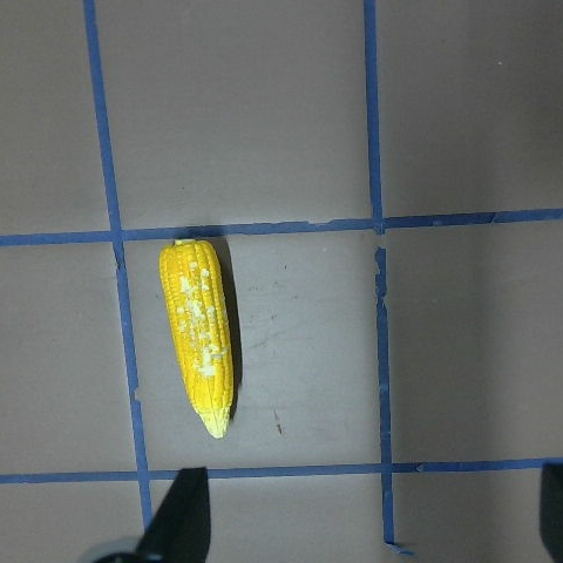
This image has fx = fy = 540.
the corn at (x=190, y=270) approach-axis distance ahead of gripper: 30cm
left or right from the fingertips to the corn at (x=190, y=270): Left
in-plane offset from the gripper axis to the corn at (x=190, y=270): 13cm left / 4cm up
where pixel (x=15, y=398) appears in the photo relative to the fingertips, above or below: Above
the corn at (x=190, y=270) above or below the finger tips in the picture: Above
